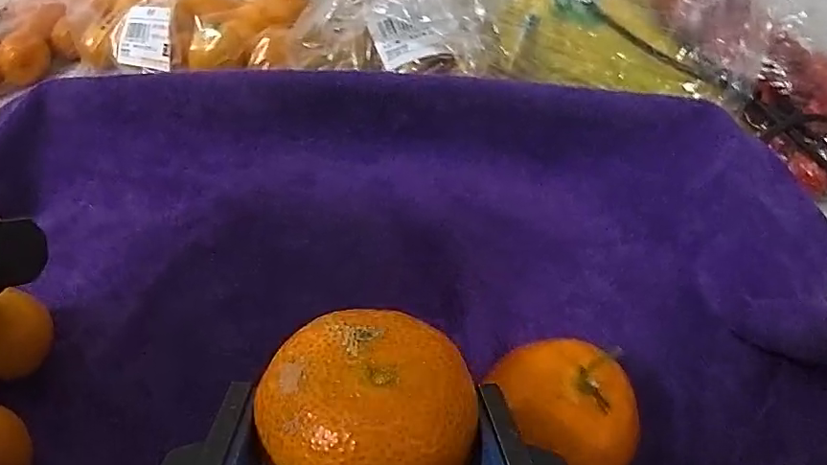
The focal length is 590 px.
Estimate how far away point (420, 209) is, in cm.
22.5
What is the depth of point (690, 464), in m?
0.14
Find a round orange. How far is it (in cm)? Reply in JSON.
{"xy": [366, 399], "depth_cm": 9.5}
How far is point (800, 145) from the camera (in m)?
0.21
